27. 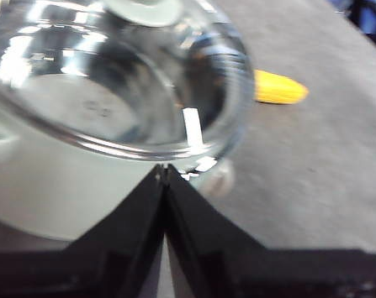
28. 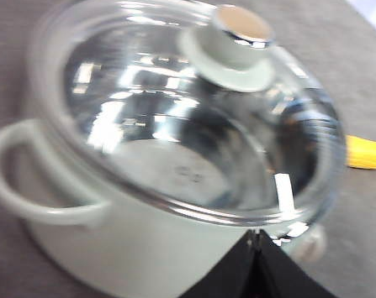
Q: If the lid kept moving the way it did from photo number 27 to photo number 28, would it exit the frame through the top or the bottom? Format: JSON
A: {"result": "the bottom"}
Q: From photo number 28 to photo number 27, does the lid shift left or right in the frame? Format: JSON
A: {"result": "left"}
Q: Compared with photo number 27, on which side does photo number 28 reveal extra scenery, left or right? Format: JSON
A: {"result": "left"}
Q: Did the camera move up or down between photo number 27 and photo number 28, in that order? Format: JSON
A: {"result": "up"}
